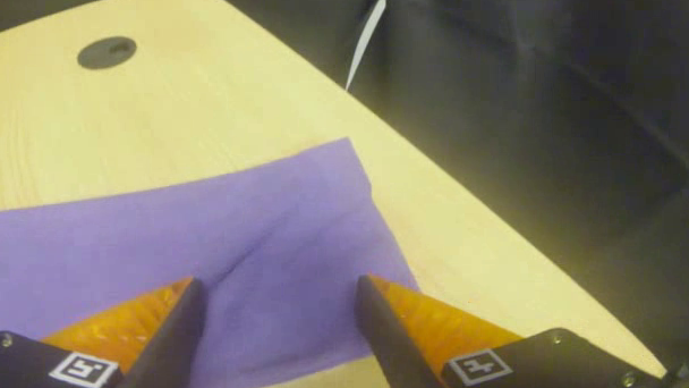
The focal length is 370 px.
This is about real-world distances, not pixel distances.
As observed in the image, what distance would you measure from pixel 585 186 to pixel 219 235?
48.5 centimetres

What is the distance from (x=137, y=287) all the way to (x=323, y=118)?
0.512ft

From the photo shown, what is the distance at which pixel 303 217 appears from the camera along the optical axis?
0.576ft

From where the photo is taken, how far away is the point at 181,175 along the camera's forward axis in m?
0.183

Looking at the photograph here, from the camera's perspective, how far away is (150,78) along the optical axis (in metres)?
0.224

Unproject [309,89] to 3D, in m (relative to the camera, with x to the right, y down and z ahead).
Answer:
(-0.023, -0.082, 0.242)

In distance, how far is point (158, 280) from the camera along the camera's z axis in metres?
0.143

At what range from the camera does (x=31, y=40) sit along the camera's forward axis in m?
0.234

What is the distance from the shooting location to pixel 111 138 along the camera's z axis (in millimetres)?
188

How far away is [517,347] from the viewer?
8.7cm

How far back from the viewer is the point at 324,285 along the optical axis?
0.159m

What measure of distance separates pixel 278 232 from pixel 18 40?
0.361m

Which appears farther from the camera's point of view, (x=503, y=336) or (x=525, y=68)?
(x=525, y=68)

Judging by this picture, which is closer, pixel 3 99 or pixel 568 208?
pixel 3 99

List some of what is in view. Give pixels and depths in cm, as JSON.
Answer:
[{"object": "black cloth wall", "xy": [553, 42], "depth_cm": 35.9}]

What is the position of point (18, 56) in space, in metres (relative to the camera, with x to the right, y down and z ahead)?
(-0.305, -0.130, 0.217)

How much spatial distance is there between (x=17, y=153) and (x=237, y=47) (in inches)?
7.68

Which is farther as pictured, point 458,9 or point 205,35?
point 458,9
